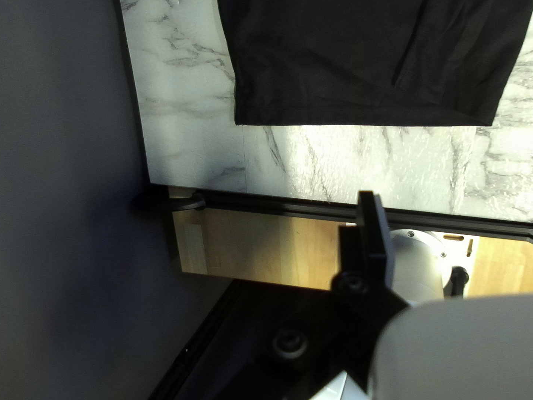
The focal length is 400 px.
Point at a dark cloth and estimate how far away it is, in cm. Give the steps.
Position in the image: (357, 61)
Edge pixels: (231, 62), (514, 62)
Span in pixels = 514 - 231 = 283 px
Real span ≈ 34.2 cm
Depth = focal length · real span / span in pixels = 400 · 34.2 / 283 = 48.3 cm
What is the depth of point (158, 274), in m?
0.690
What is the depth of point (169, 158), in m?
0.601
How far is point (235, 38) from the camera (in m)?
0.505
